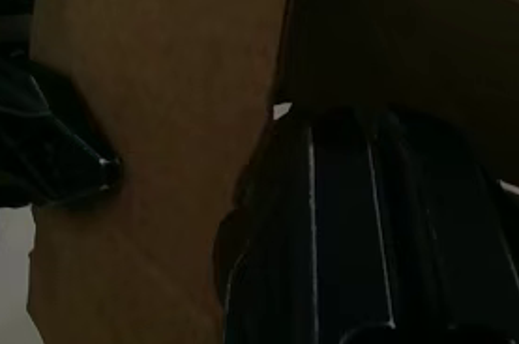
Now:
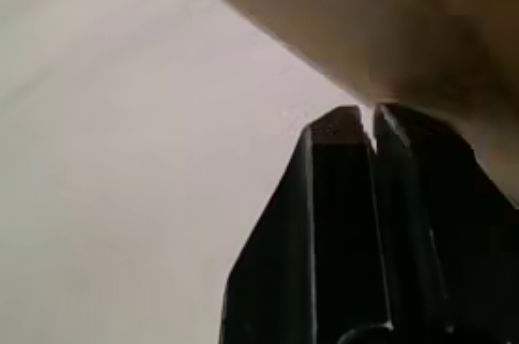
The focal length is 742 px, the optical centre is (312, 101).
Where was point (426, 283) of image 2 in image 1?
on the gripper
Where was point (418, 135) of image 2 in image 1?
on the gripper
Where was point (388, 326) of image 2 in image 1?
on the gripper
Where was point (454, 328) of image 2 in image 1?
on the gripper
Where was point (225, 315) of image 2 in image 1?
on the gripper
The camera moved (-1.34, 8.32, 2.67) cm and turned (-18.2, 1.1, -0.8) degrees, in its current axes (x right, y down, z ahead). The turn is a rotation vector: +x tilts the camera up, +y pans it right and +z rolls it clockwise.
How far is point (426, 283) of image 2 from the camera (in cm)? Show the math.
Match in image 1: it moves with the camera, so can't triangulate
Estimated depth ~ 6.5 cm
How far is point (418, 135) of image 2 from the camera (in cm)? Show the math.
Match in image 1: it moves with the camera, so can't triangulate
Estimated depth ~ 8.2 cm
